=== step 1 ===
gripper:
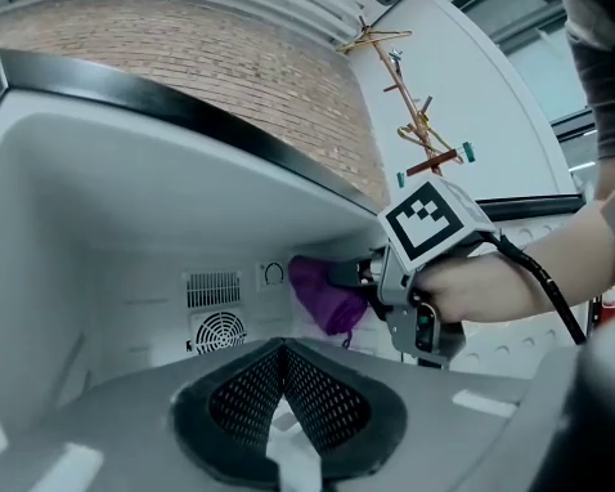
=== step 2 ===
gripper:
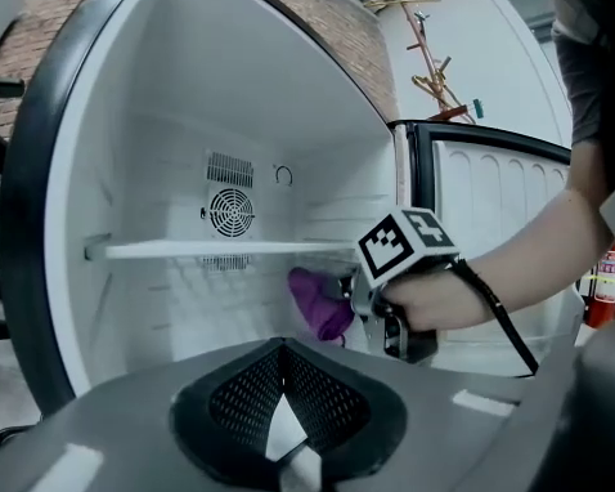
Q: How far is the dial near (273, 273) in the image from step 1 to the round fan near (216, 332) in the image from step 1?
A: 155 mm.
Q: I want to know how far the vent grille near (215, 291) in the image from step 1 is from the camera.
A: 274 mm.
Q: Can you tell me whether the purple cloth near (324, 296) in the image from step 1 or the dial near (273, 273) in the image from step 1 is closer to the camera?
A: The purple cloth.
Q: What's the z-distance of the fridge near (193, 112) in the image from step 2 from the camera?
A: 222 mm.
